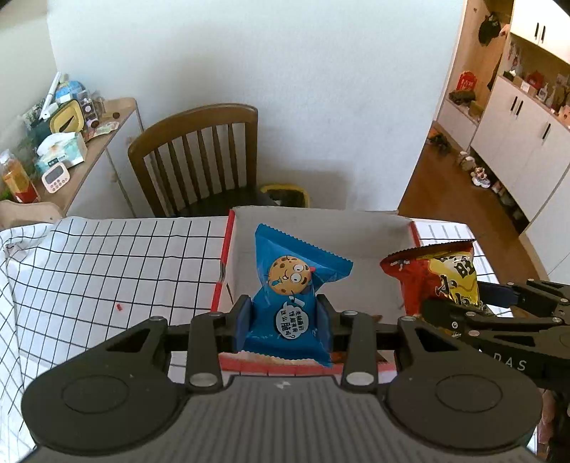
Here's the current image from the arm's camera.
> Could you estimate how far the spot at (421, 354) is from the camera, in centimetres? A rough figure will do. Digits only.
7
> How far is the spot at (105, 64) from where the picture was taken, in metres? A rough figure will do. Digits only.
0.69
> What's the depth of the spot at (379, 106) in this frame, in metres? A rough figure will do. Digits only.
0.97
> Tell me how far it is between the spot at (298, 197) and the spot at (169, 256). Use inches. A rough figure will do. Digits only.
35
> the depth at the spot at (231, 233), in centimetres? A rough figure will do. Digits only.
36
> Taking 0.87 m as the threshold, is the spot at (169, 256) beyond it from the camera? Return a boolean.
False
